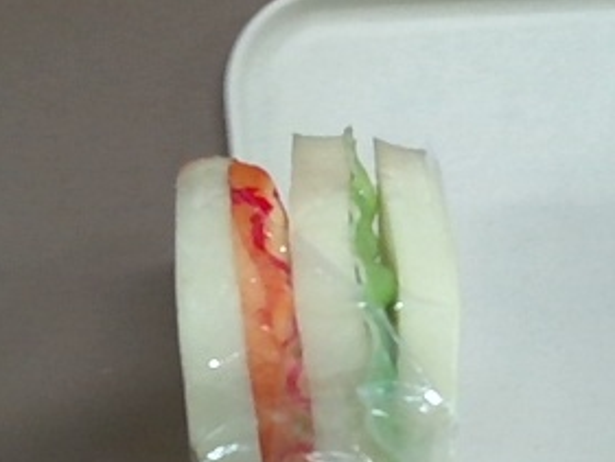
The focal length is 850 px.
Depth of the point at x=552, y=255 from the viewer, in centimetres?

28.3 centimetres

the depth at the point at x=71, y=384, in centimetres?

29.1 centimetres

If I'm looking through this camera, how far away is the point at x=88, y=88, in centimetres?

29.5 centimetres

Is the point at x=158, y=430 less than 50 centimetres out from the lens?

Yep

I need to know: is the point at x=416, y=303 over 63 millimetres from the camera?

Yep

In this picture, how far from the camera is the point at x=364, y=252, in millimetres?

153 millimetres

